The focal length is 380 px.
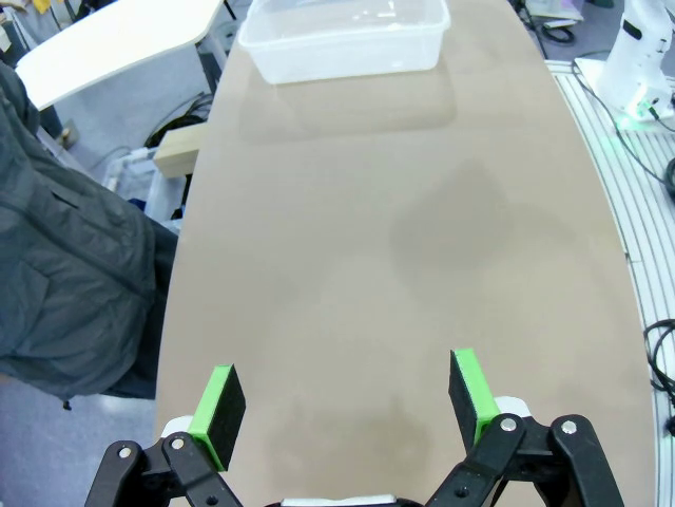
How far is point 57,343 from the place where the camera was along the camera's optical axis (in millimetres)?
427

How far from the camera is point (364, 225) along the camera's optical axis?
1.536ft

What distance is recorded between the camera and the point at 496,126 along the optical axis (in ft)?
1.66

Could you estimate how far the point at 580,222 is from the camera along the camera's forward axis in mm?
428

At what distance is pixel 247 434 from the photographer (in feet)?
1.26

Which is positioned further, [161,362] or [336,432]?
[161,362]

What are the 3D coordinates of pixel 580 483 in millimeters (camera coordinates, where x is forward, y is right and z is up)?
(67, 57, -53)

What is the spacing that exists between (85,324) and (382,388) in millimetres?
421

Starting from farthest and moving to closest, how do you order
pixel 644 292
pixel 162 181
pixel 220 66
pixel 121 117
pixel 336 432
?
pixel 121 117
pixel 162 181
pixel 220 66
pixel 644 292
pixel 336 432

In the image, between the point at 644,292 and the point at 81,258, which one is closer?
the point at 81,258

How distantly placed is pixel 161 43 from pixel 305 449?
916 millimetres

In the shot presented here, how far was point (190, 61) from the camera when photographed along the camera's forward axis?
2.20 metres

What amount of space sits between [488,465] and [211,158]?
0.57m

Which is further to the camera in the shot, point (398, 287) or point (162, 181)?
point (162, 181)

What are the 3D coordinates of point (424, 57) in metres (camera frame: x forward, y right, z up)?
(0.540, 0.134, 0.319)

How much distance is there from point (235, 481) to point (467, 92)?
62.1cm

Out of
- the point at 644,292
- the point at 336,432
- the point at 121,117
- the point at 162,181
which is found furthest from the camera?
the point at 121,117

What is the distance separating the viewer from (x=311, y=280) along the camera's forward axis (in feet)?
1.47

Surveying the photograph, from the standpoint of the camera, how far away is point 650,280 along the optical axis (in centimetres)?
50.6

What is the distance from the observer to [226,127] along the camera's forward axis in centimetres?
57.7

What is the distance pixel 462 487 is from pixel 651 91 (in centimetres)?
88.5

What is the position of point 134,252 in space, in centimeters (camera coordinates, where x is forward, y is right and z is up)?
(55.8, -33.1, 1.1)

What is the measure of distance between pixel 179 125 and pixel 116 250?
1.66 m
